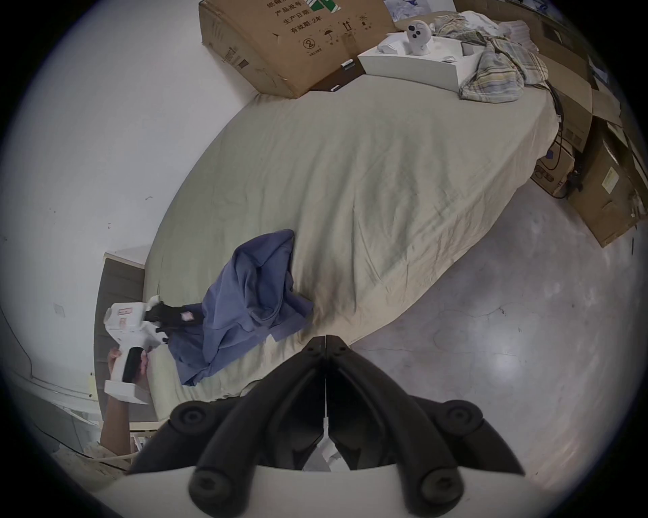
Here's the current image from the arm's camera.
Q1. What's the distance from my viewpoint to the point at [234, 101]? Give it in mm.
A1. It's 768 mm away.

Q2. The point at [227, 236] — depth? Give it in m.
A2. Close to 0.391 m.

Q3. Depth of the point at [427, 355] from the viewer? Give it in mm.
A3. I'd say 512 mm.

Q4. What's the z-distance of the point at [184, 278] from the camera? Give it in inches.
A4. 18.9 in or so.

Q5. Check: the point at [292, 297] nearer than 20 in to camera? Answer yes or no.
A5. Yes.

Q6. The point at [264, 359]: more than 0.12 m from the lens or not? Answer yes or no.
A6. Yes.

